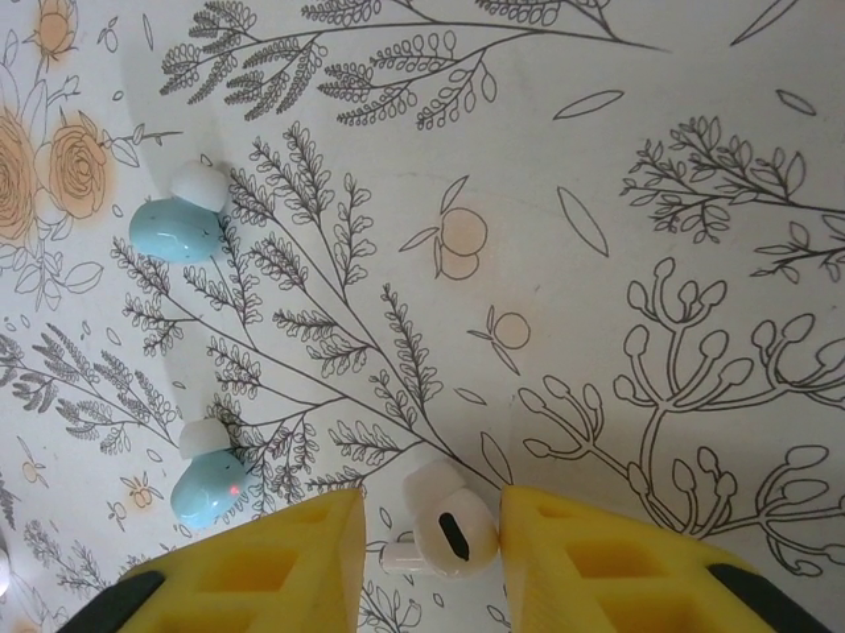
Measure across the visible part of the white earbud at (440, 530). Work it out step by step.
Physical size ~ 2.0 cm
Edge pixels: (437, 574), (446, 463)
Size in pixels = sqrt((446 - 437)**2 + (574 - 463)**2) = 111 px
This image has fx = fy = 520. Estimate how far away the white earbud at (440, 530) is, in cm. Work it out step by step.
Distance from the camera = focal length * physical size / size in pixels = 520 * 2.0 / 111 = 9.4 cm
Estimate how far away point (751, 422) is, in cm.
7.9
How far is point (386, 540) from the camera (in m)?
0.116
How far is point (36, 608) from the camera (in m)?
0.200
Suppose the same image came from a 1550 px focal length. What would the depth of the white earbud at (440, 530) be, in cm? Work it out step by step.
Distance from the camera = focal length * physical size / size in pixels = 1550 * 2.0 / 111 = 27.9 cm
